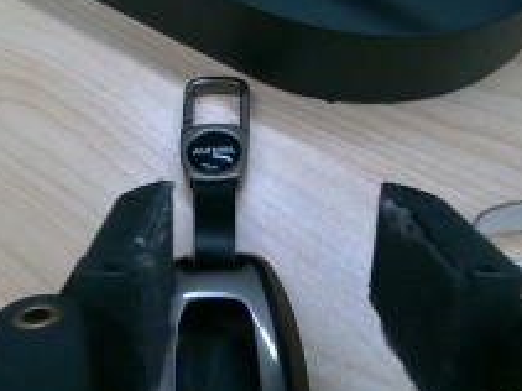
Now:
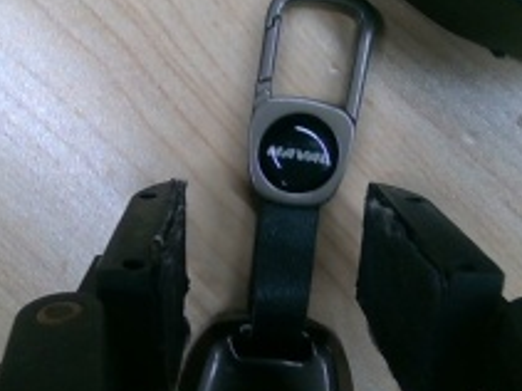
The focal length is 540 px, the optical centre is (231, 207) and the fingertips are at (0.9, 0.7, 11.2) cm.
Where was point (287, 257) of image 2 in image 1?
[218, 214]
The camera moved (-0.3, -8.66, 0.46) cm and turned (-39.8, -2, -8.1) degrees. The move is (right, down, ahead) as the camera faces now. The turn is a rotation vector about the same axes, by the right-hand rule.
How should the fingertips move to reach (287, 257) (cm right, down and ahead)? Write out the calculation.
Match in image 1: (218, 214)
Lens distortion: small
Corrected for the turn = (218, 214) rotated by (39.8, 2, 8.1) degrees = (268, -231)
Shift in y = -231 - 257 = -488 px
Pixels from centre = -231 - 207 = -438 px
Depth = (focal length × move down - pixels from centre × move ahead) / shift = (540 × (-8.66) - (-438) × 0.46) / (-488) = (-4676.4 - (-201.48)) / (-488) = -4474.92 / (-488) = 9.2 cm
Right of the camera = (x - centre x) × depth / focal length = (287 - 231) × 9.2 / 540 = 1.0 cm
Down from the camera = (y - centre y) × depth / focal length = (257 - 207) × 9.2 / 540 = 0.9 cm
Offset = (right, down, depth) - fingertips = (1.0, 0.9, 9.2) - (0.9, 0.7, 11.2) = (0.1, 0.2, -2.0) cm
Between the fingers? yes
